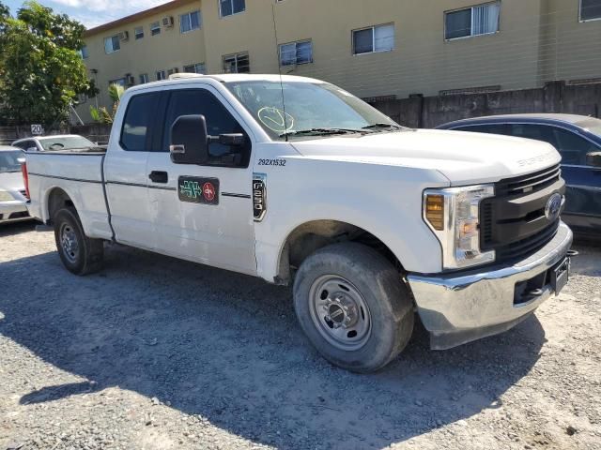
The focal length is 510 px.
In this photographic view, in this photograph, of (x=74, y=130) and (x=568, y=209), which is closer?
(x=568, y=209)

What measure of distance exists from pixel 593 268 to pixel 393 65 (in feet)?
40.1

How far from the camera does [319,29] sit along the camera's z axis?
58.0 feet

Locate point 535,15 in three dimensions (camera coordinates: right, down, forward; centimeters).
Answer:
(615, -548, 1321)

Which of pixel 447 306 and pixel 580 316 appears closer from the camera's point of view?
pixel 447 306

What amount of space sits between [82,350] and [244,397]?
1.63m

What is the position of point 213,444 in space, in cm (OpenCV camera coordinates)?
(-49, 123, 283)

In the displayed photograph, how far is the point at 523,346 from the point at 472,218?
4.69ft

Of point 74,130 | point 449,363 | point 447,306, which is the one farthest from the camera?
point 74,130

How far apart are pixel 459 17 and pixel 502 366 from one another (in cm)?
1353

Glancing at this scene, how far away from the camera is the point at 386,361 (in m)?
3.31

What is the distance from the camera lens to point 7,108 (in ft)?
79.6

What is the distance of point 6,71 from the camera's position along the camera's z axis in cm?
2420

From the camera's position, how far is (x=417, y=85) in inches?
614

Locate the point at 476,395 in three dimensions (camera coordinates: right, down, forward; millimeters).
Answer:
(1112, 1077, 3193)

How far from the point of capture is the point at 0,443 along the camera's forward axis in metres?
2.96

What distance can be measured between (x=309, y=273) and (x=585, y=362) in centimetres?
200

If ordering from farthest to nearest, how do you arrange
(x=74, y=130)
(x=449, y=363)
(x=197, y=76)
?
(x=74, y=130) > (x=197, y=76) > (x=449, y=363)

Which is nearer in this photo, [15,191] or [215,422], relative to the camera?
[215,422]

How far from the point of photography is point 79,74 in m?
25.4

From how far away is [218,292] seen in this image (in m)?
5.22

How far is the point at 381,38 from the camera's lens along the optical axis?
16.4 m

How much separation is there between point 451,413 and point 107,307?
345 centimetres
